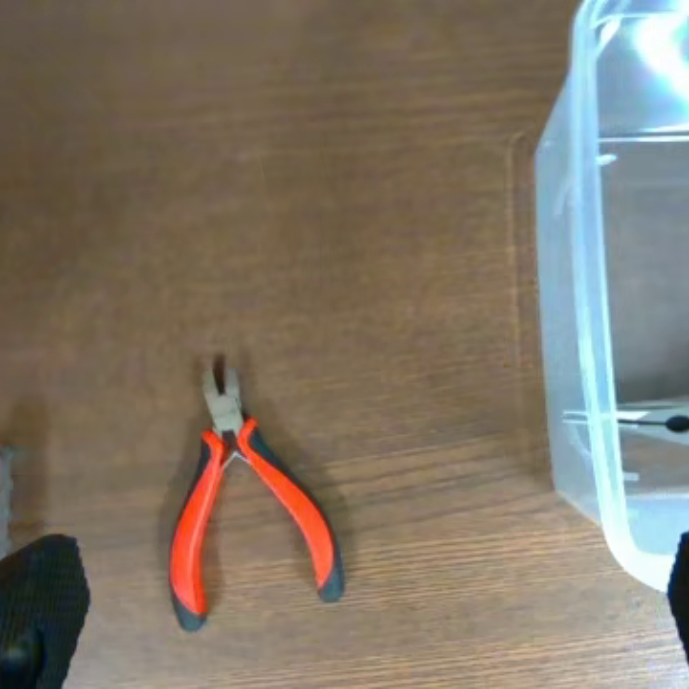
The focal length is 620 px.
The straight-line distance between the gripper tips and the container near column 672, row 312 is 23.0cm.
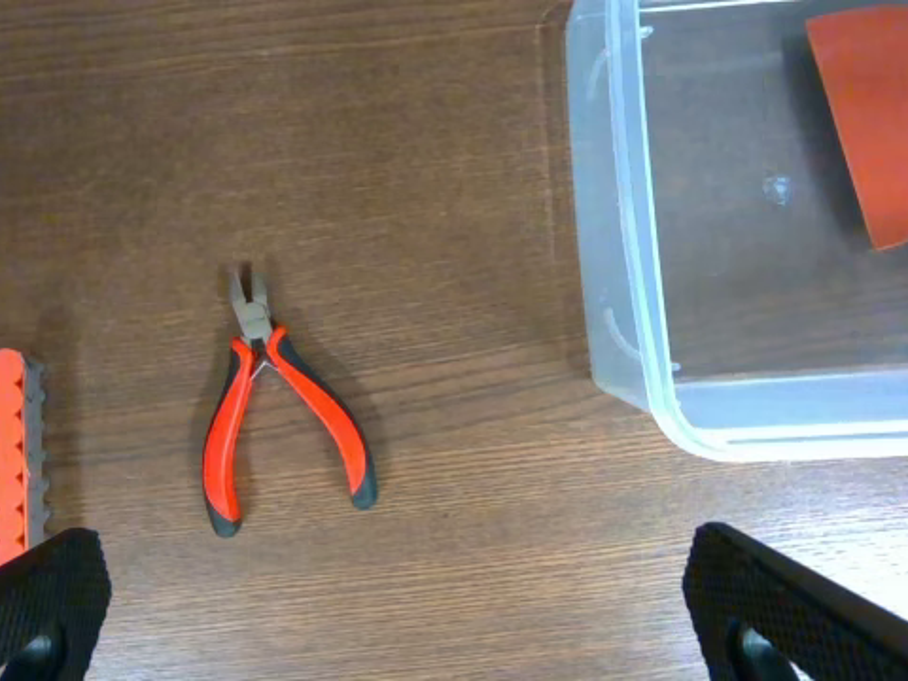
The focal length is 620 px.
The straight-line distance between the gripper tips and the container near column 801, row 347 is 23.9cm.
